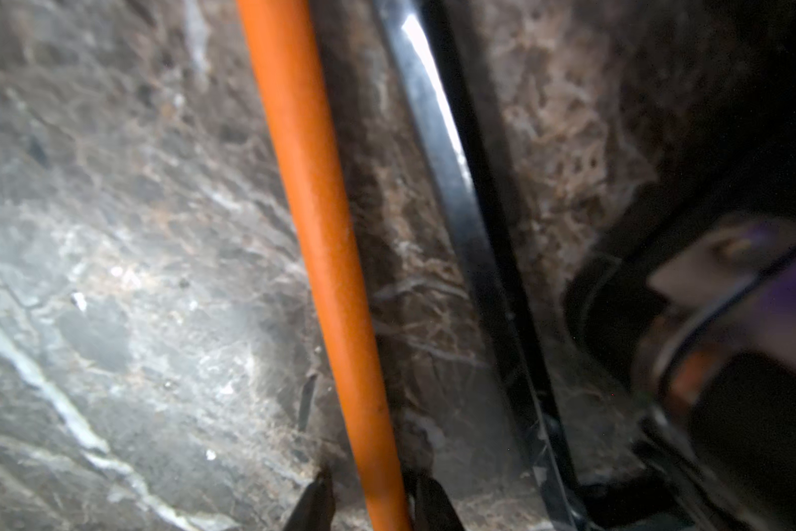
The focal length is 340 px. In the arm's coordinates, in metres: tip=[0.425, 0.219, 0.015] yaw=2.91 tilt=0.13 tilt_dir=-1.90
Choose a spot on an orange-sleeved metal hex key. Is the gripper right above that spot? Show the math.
Orange-sleeved metal hex key: pixel (323, 224)
Spot straight below the gripper: (370, 489)
Gap right in the picture ≈ -0.009 m
Gap up in the picture ≈ 0.070 m
Picture right, in the arm's axes = (cos(yaw), sin(yaw)) = (cos(2.91), sin(2.91)) = (-0.973, 0.230)
Picture up, in the arm's axes = (-sin(yaw), cos(yaw)) = (-0.230, -0.973)
Move = gap right × picture right + gap up × picture up = -0.009 × (-0.973, 0.230) + 0.070 × (-0.230, -0.973) = (-0.007, -0.070) m
New position = tip + move = (0.425, 0.219) + (-0.007, -0.070) = (0.418, 0.149) m
Length of the move = √((-0.007)² + (-0.070)²) = 0.070 m
Lined up (within 0.02 m)? 0.070 ≥ 0.02, so no
